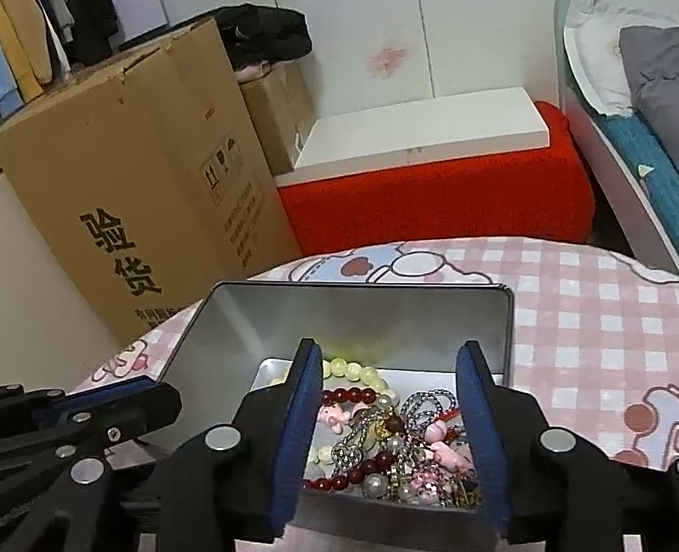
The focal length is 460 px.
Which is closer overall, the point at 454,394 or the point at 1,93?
the point at 454,394

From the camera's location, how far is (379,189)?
1.087 meters

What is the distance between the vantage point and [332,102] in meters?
1.322

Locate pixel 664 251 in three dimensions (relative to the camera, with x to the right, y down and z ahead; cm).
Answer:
(53.3, -3.1, 63.0)

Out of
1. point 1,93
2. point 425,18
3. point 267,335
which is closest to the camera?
point 267,335

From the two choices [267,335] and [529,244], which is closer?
[267,335]

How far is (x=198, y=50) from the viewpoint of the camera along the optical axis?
0.771 m

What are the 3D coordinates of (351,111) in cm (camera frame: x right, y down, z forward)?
(3.1, -49.1, 133.0)

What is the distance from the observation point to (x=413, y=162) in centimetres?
107.5

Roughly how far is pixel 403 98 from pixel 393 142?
0.268m

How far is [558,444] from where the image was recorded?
0.237ft

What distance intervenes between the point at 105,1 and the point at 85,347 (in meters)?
0.930

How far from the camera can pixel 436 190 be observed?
1.067m

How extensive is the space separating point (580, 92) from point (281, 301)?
1.093 m

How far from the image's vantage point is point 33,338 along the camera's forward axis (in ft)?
2.809

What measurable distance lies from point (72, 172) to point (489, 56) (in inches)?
42.93

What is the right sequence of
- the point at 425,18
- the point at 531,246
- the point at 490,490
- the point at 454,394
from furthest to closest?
the point at 425,18
the point at 531,246
the point at 454,394
the point at 490,490

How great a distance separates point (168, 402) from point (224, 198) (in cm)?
70.6

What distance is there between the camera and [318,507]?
14.9 centimetres

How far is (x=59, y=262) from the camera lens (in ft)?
3.045

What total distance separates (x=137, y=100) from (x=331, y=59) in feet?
2.484

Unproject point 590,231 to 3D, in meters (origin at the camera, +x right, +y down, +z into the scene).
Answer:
(0.667, -0.110, 1.108)

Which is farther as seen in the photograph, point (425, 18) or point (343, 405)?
point (425, 18)
